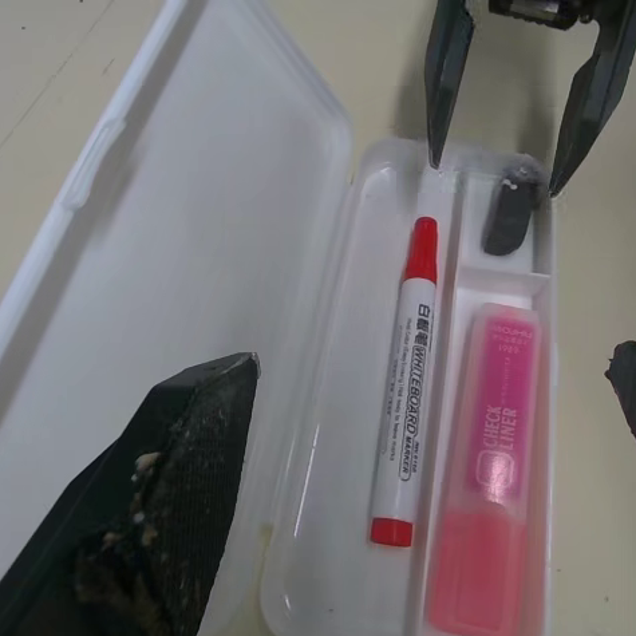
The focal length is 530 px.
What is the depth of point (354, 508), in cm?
17.6
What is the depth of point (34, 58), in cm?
27.0
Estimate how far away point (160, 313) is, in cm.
14.3
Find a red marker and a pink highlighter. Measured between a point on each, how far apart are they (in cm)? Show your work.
Red marker: at (406, 379), depth ~ 18.6 cm
Pink highlighter: at (492, 516), depth ~ 16.7 cm
Gap in the image plane ~ 5.0 cm
Depth gap = 18.6 - 16.7 = 1.9 cm
Total distance = sqrt(gap in the image plane**2 + depth gap**2) = sqrt(5.0**2 + 1.9**2) = 5.3 cm
